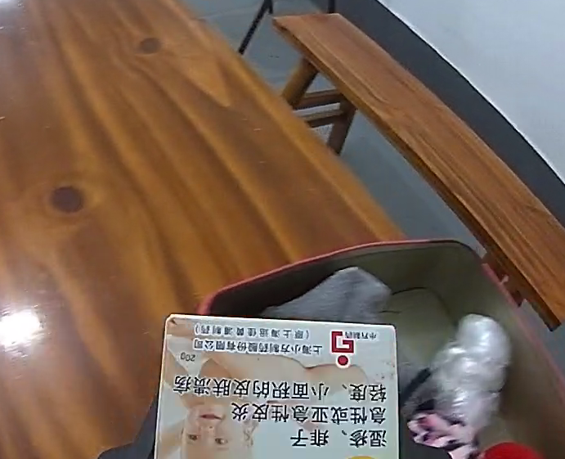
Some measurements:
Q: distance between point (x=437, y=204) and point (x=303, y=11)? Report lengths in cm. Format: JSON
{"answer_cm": 127}

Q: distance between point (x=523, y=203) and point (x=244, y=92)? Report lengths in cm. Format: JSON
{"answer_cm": 72}

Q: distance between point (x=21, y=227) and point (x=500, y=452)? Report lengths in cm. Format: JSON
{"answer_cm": 33}

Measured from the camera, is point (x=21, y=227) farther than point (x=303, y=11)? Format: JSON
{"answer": false}

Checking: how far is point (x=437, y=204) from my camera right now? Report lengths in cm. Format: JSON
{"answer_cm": 155}

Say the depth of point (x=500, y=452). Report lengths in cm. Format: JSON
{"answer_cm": 24}

